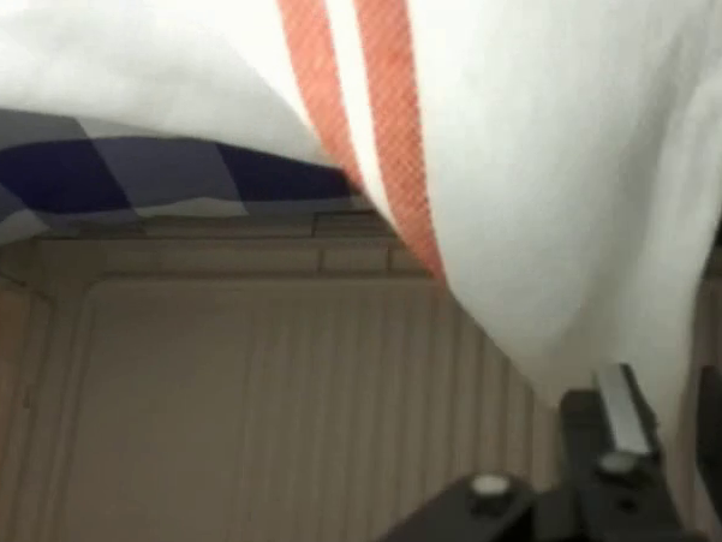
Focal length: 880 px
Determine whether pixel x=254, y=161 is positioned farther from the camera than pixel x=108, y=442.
nope

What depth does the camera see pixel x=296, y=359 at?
Around 43.3 cm.

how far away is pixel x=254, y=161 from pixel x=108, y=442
Estimated: 17.6 cm.

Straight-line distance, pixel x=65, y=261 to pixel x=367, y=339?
Approximately 16.0 cm.

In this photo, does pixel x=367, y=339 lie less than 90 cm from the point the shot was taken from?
yep

